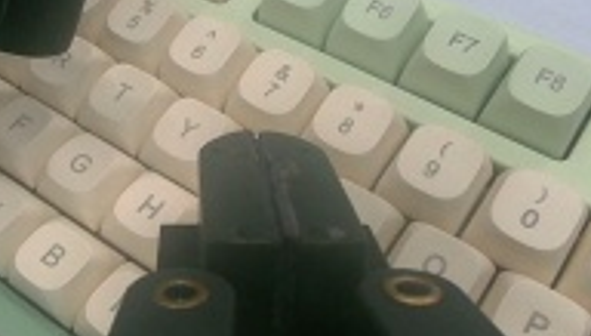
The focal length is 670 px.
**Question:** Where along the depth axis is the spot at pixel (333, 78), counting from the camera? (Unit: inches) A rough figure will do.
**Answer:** 6

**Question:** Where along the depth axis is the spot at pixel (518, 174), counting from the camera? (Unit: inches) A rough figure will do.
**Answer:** 5

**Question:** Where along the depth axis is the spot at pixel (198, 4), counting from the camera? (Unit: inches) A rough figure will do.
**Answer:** 7

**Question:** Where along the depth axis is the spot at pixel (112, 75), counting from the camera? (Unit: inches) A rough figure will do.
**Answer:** 6

